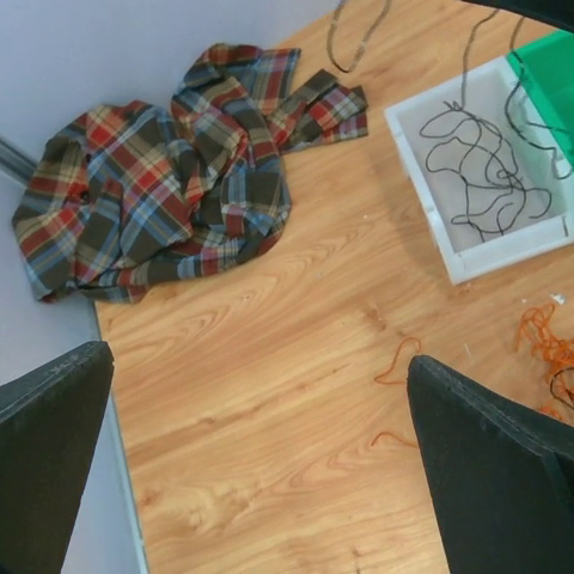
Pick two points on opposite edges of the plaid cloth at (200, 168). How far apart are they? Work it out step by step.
Real span ~ 45.9 cm
Endpoints: (25, 261), (351, 90)
Span in the image = sqrt((351 - 25)**2 + (261 - 90)**2) = 368 px
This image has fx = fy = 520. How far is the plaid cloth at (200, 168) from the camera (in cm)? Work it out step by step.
Distance from the camera = focal length * real span / span in the image = 520 * 45.9 / 368 = 64.9 cm
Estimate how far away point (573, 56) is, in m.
0.49
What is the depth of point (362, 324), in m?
0.53
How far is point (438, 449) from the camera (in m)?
0.12
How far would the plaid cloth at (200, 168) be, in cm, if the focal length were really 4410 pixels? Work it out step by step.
Distance from the camera = focal length * real span / span in the image = 4410 * 45.9 / 368 = 550.1 cm
